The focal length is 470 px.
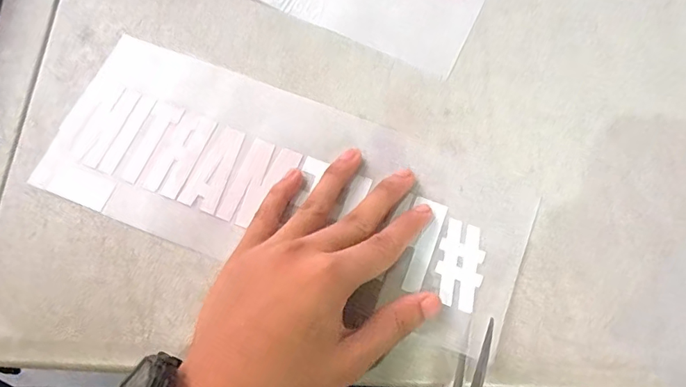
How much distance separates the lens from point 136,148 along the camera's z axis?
0.308 meters

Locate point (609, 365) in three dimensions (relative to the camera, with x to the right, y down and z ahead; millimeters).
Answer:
(146, 94, 260)

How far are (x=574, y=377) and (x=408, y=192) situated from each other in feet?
0.449

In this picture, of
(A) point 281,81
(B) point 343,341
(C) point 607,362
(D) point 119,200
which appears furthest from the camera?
(A) point 281,81

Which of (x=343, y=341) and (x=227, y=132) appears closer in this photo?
(x=343, y=341)

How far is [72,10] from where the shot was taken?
351 millimetres

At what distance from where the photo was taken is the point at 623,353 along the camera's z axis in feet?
0.857

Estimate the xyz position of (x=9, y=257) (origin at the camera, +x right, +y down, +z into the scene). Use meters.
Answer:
(-0.206, 0.040, 0.284)

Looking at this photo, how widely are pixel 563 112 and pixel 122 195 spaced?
0.956 ft

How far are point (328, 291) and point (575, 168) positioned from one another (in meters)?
0.182

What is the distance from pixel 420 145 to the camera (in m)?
0.310

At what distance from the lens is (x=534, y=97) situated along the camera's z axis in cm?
32.3

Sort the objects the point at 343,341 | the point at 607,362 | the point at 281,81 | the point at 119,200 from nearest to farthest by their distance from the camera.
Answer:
the point at 343,341, the point at 607,362, the point at 119,200, the point at 281,81

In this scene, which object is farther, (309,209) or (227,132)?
(227,132)

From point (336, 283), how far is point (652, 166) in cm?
22.1

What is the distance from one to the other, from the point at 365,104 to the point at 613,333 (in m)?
0.201

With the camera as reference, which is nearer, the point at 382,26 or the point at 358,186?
the point at 358,186

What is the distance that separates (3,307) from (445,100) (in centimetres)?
30.4

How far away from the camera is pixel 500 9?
0.349 meters

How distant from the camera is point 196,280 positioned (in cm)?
27.8

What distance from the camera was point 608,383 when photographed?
25.7cm

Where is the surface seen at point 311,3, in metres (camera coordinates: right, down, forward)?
(-0.024, -0.139, 0.350)

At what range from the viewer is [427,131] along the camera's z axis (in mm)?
314
